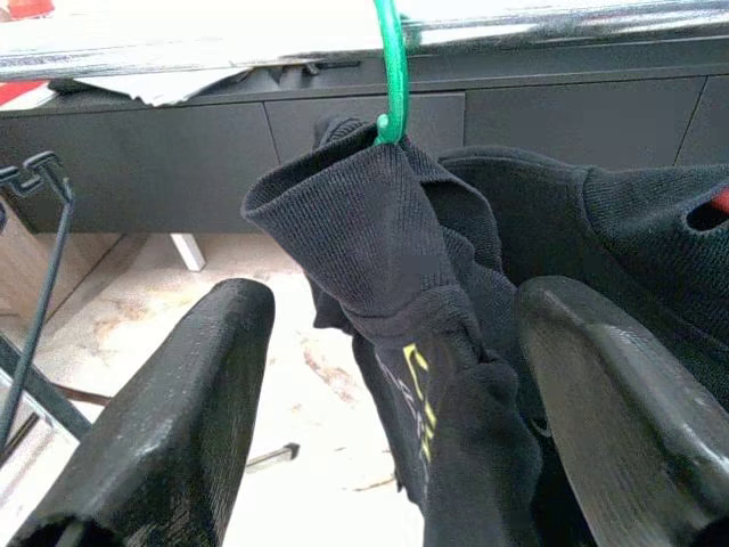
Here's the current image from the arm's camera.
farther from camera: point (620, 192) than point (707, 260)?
yes
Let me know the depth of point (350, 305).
It's about 14.1 centimetres away.
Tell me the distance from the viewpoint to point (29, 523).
About 5.8 centimetres from the camera.
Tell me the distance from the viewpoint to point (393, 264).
12.4 centimetres or so.
